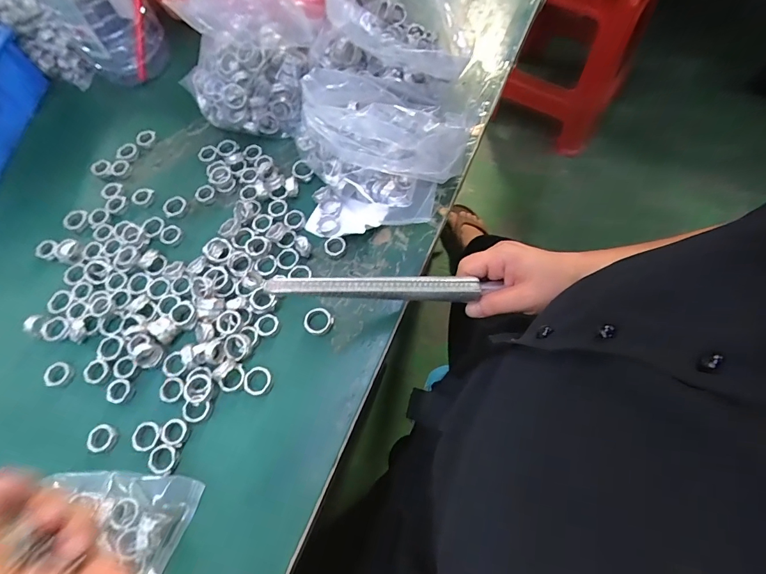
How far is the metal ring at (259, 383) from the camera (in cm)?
33.7
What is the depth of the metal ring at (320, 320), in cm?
35.5
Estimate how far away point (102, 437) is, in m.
0.327
